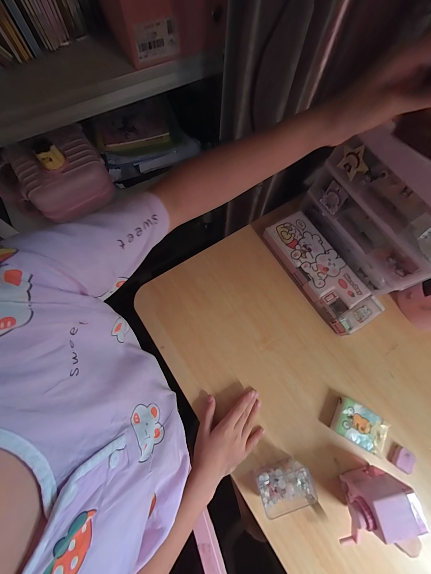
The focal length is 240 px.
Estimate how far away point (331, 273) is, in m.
0.424
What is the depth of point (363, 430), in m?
0.356
